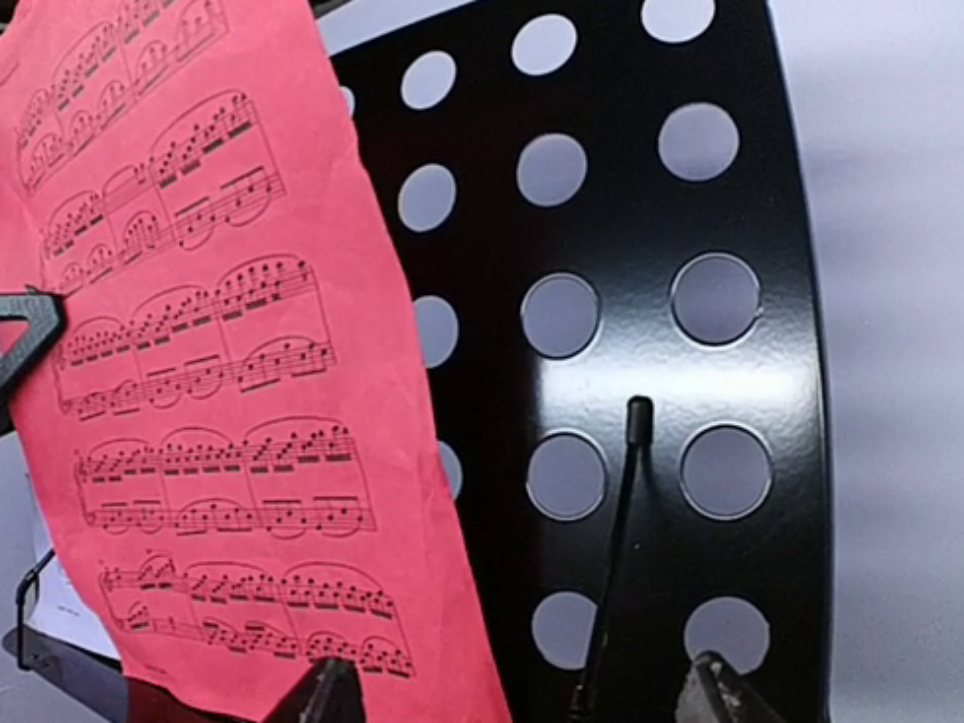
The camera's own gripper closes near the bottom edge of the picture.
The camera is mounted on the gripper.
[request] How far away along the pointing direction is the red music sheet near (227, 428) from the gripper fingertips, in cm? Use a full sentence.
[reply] The remaining forward travel before the fingers are even with the red music sheet is 9.3 cm.
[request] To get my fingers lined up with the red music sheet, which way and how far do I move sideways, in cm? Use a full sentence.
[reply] The arm's lateral step to align the jaws with the red music sheet is 8.4 cm to the left.
